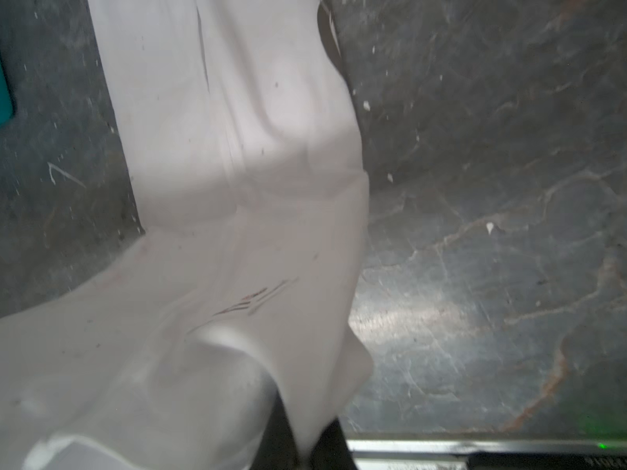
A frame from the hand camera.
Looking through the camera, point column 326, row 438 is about 64 mm away.
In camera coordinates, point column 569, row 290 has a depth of 188 mm.
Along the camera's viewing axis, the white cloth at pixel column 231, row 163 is 244 mm out.
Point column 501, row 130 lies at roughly 189 mm from the camera.
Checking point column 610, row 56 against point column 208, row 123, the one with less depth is point column 610, row 56.
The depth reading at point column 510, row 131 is 187 mm.
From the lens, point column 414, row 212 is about 210 mm away.
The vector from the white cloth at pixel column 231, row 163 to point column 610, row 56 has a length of 274 mm.
